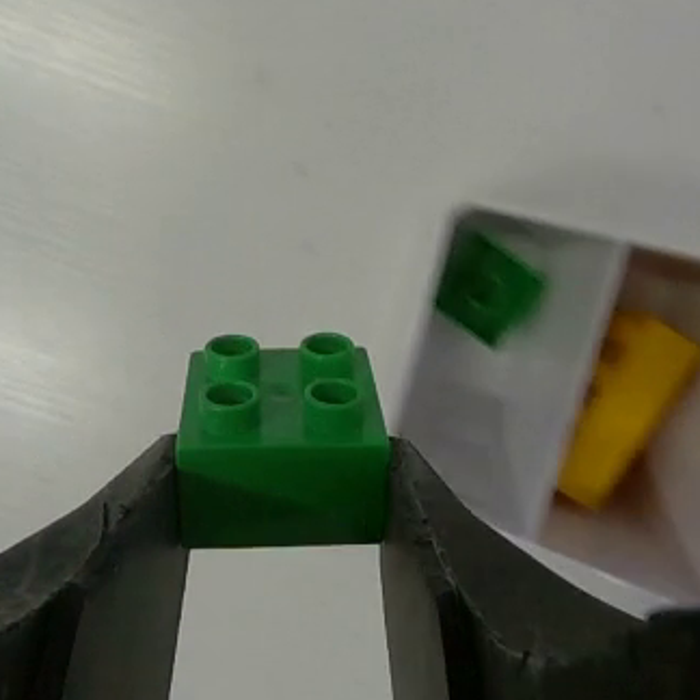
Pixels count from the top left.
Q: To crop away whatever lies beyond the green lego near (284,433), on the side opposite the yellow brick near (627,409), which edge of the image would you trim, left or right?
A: left
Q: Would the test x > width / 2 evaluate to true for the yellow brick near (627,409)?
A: yes
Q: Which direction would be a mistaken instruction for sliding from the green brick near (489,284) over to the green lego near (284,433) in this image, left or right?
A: right
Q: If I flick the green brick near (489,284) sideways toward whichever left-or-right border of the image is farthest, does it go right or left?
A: left
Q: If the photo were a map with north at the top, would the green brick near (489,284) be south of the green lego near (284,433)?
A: no
